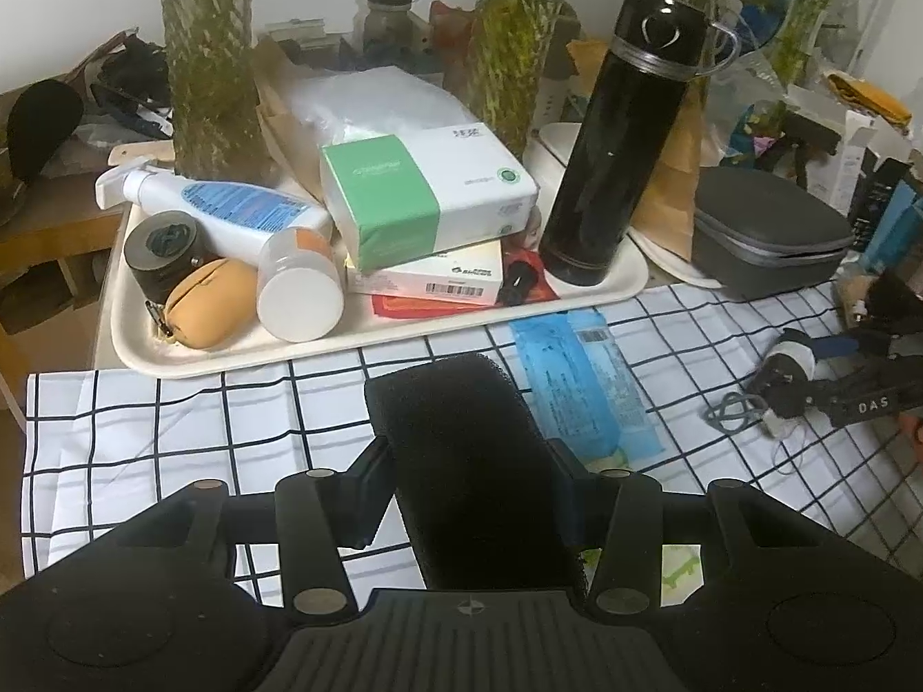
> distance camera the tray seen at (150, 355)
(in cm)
28.9
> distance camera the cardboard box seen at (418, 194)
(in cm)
32.1
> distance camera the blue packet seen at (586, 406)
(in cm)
32.3
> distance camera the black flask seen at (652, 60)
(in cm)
28.4
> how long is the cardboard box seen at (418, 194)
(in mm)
137
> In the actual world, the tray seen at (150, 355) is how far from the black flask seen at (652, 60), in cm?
38.0
